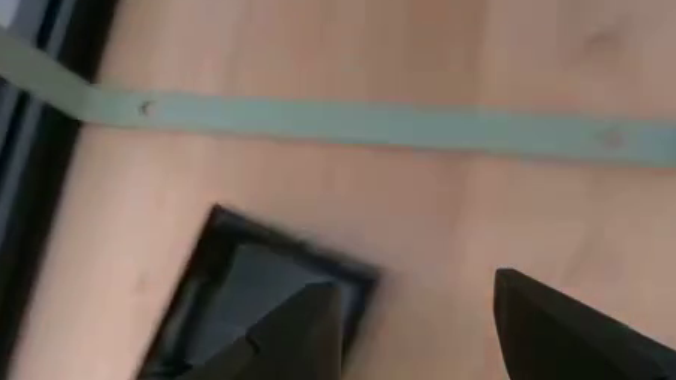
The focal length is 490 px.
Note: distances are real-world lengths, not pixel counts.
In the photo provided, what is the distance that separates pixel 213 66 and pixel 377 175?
0.254ft

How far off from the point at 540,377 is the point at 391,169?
9.0 centimetres

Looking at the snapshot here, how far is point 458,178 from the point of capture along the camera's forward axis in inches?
5.98

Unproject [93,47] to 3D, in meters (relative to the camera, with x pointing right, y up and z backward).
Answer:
(-0.098, 0.058, -0.203)

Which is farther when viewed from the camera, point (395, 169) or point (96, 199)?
point (96, 199)

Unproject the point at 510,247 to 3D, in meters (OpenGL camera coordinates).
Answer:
(0.052, -0.017, -0.143)

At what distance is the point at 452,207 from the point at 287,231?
54 mm

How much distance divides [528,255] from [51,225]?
17.1cm

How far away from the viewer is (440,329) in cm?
14.2

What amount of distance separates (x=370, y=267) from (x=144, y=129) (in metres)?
0.101

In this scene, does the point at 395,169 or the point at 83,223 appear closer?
the point at 395,169

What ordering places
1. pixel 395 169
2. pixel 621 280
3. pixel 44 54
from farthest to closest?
pixel 44 54, pixel 395 169, pixel 621 280

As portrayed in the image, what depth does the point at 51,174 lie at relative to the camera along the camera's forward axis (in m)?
0.194

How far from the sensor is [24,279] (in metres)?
0.185

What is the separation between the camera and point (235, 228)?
16.7 centimetres

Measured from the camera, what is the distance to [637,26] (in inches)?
5.85

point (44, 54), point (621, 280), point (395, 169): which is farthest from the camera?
point (44, 54)

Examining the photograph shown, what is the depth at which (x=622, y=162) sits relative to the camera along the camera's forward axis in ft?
0.460

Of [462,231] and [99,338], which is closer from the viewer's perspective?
[462,231]

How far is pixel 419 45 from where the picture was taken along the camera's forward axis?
16.6 cm

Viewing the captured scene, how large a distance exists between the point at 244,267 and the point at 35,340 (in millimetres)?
83

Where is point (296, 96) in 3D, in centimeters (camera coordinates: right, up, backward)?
(-1.4, 3.3, -17.4)

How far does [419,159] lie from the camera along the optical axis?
0.157 m
